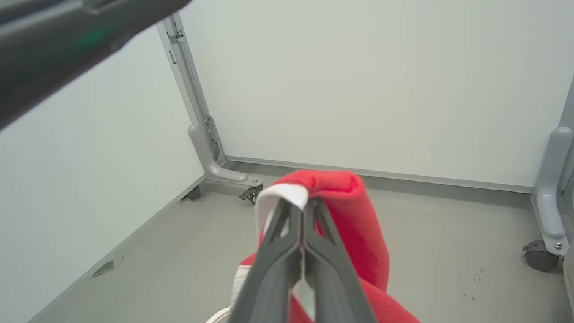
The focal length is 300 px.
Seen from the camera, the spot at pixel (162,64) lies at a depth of 80 centimeters.
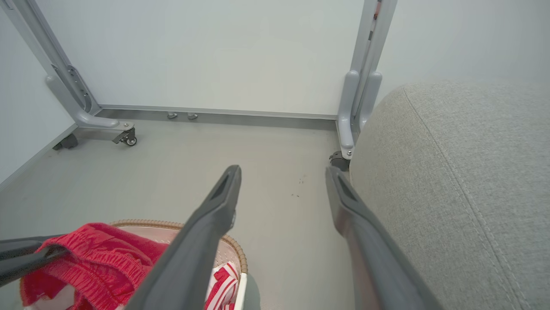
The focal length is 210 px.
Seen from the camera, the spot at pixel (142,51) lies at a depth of 64 centimeters.
